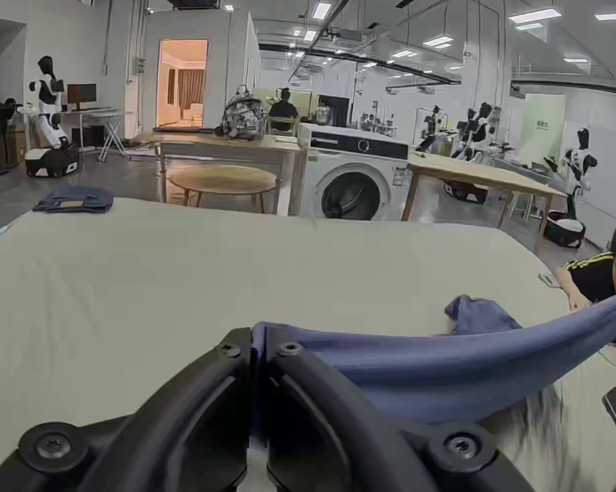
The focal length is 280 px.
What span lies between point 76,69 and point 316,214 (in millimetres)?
5432

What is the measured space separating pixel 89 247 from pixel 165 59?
259.75 inches

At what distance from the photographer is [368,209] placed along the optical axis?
1.66 metres

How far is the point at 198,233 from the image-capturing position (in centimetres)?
79.0

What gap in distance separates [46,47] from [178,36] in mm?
2879

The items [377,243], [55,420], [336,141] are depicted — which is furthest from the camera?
[336,141]

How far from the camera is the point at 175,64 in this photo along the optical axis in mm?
5017

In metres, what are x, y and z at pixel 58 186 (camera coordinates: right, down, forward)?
(-2.716, -0.578, 2.243)

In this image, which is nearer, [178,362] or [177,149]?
[178,362]

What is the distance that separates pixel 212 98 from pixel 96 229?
572.3cm

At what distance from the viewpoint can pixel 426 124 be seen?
6.47 metres

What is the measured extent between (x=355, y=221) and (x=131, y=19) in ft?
19.89

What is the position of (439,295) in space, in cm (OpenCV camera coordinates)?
(34.8, 13.5, 70.6)

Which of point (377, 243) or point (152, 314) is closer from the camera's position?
point (152, 314)

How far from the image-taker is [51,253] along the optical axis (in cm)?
49.9

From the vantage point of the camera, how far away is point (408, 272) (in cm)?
79.1

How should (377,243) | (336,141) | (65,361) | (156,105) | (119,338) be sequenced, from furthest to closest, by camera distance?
(156,105) > (336,141) > (377,243) > (119,338) > (65,361)

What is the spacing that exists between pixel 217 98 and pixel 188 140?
4.82m

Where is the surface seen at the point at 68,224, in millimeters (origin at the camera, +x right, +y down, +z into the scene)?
(-692, -41, 626)

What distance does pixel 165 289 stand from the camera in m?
0.54

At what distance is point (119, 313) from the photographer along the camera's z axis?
0.43 m

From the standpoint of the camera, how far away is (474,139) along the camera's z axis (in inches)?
149.49

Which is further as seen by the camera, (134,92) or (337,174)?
(134,92)
